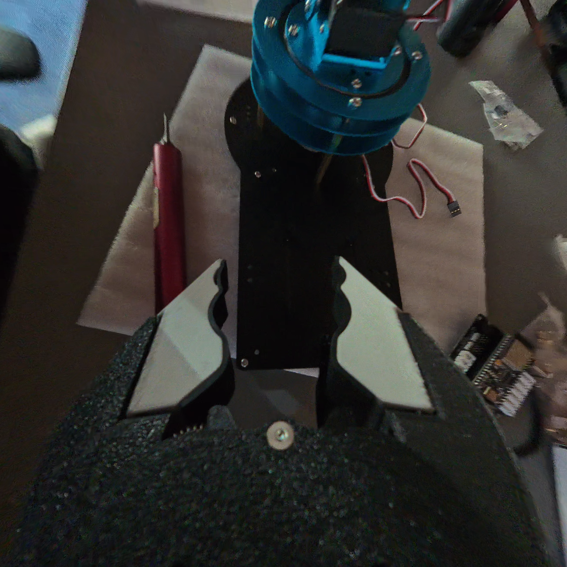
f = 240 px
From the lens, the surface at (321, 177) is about 19.9 centimetres away.
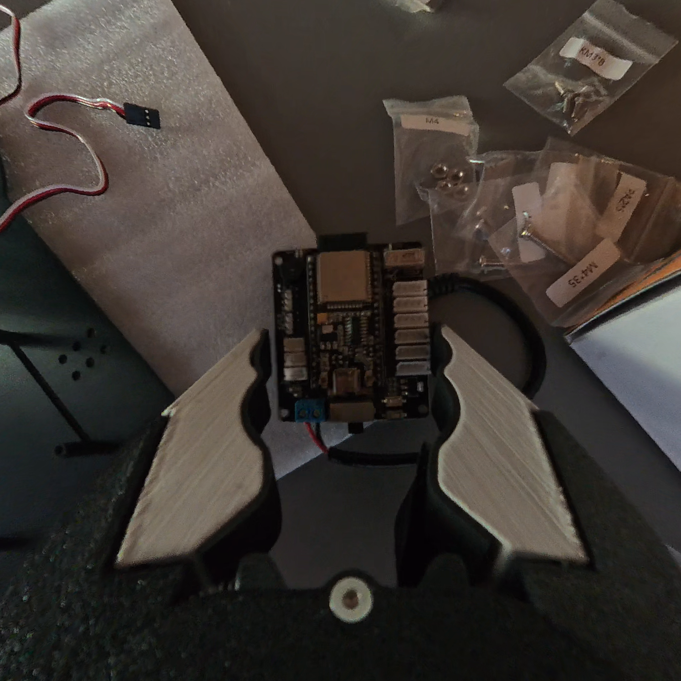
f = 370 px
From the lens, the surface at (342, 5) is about 19.5 centimetres away.
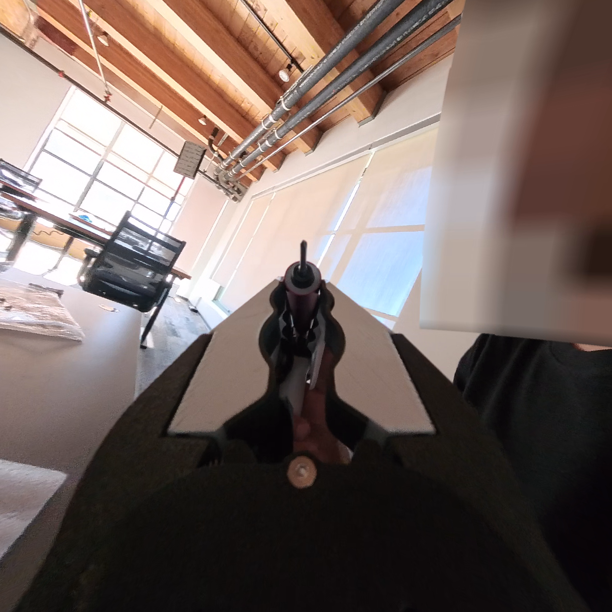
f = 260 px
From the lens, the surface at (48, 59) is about 423.5 centimetres away.
